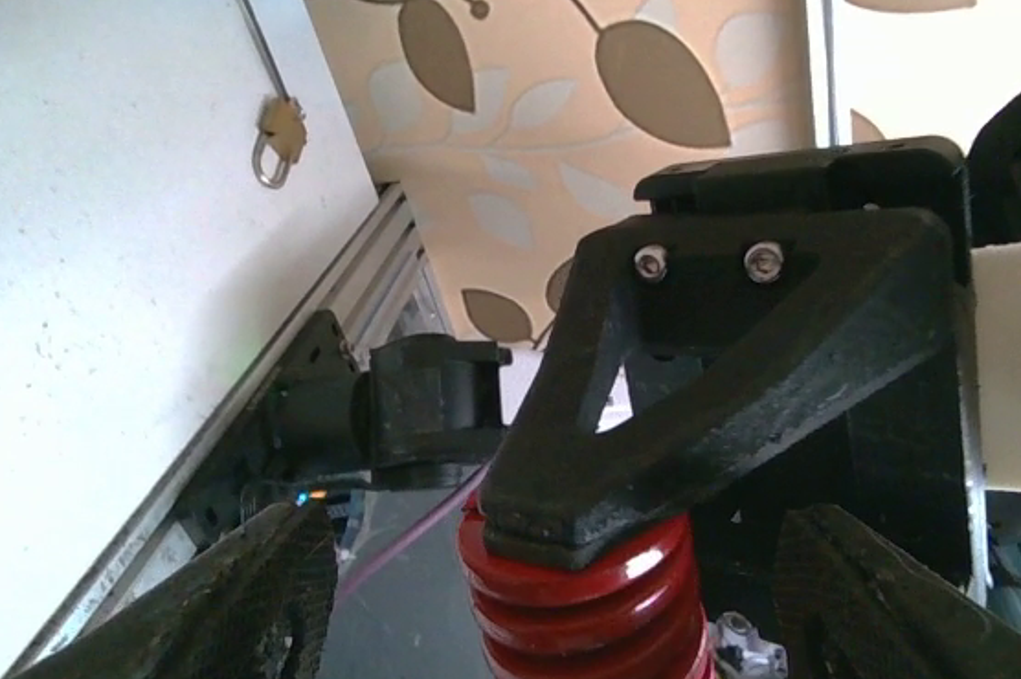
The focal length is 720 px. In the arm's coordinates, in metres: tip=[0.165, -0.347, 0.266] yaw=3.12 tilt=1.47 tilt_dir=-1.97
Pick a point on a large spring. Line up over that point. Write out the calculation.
Large spring: pixel (603, 643)
Spot straight below the gripper: (564, 544)
Gap right in the picture ≈ -0.006 m, ignoring height (the point only appears right of the landing spot because of the viewpoint)
Gap up in the picture ≈ -0.015 m
Picture right, in the arm's axes = (cos(yaw), sin(yaw)) = (cos(3.12), sin(3.12)) = (-1.000, 0.022)
Picture up, in the arm's axes = (-sin(yaw), cos(yaw)) = (-0.022, -1.000)
Move = gap right * picture right + gap up * picture up = -0.006 * (-1.000, 0.022) + (-0.015) * (-0.022, -1.000) = (0.006, 0.015) m
New position = tip + move = (0.165, -0.347) + (0.006, 0.015) = (0.171, -0.332) m
Distance to move = sqrt(0.006^2 + 0.015^2) = 0.016 m
Lined up already (within 0.02 m)? 0.016 < 0.02, so yes
